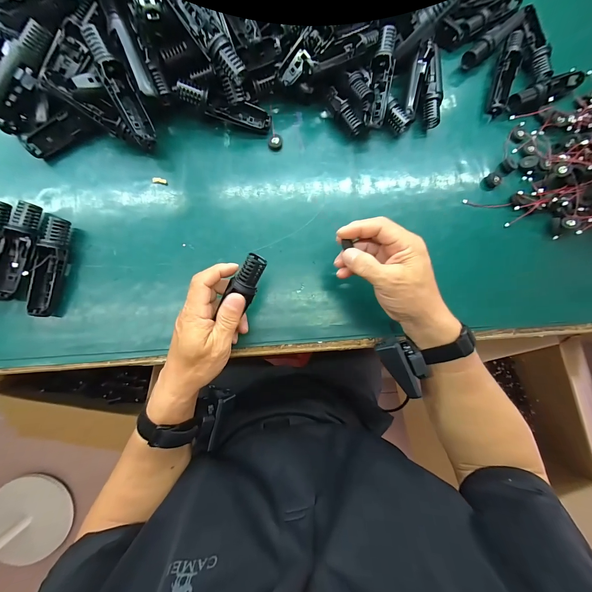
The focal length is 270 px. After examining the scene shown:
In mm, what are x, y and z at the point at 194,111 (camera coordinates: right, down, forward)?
(-140, -256, 372)

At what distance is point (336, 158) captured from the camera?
39.4cm

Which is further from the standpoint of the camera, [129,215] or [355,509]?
[129,215]

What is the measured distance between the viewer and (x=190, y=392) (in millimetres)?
281

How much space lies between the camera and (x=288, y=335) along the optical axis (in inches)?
13.81

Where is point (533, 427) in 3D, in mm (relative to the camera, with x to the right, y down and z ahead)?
(895, 493, 1006)

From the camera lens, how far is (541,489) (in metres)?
0.270

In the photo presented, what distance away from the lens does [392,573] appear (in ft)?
0.587

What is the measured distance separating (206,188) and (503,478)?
48.9cm

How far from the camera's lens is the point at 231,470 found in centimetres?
29.4

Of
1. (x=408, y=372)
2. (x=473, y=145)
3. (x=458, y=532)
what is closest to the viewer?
(x=458, y=532)

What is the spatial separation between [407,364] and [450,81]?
44.9 centimetres

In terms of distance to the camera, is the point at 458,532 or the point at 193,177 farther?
the point at 193,177

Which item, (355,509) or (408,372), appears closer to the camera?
(355,509)

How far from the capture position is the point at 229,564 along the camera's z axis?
19.1 cm

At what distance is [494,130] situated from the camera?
1.342 ft

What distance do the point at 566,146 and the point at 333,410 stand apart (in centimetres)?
52.3

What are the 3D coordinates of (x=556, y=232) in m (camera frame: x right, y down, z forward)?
(0.383, -0.094, 0.393)

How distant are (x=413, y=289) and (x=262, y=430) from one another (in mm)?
286

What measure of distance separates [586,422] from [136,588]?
1.241 m

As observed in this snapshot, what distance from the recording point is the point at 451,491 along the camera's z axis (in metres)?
0.263

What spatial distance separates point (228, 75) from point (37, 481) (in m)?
1.426

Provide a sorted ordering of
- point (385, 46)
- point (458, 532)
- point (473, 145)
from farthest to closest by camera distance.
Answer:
point (473, 145) > point (385, 46) > point (458, 532)
